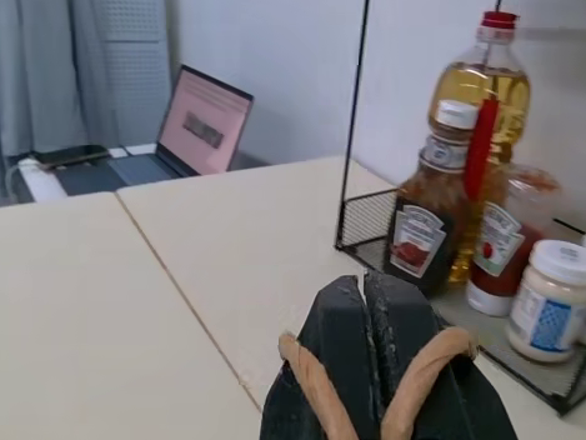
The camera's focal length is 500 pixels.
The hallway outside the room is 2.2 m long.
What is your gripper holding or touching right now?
My gripper doesn't appear to be holding or touching any object.
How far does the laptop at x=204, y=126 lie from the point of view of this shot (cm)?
approx. 117.7 cm
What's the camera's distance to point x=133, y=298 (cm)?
approx. 50.5 cm
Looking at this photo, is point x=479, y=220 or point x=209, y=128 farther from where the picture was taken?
point x=209, y=128
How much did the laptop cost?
I can't tell the laptop's price from this photo.
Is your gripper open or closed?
Closed, or very nearly so.
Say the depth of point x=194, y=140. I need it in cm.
approx. 120.8 cm
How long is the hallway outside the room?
The hallway outside the room is 2.2 m long.
